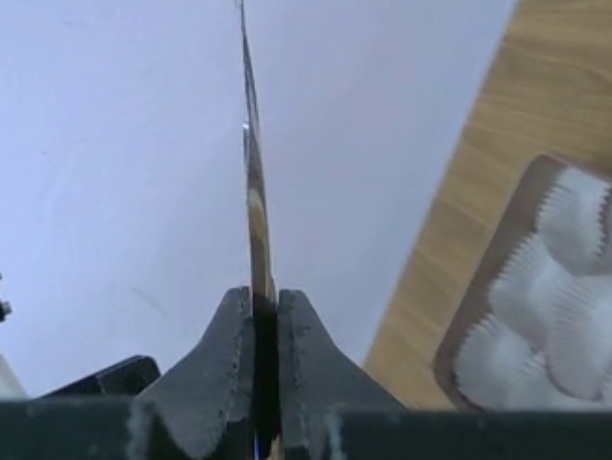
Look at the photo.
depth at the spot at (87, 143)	0.640 m
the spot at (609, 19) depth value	0.562 m
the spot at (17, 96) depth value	0.607 m
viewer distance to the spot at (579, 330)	0.465 m
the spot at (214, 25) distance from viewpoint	0.626 m
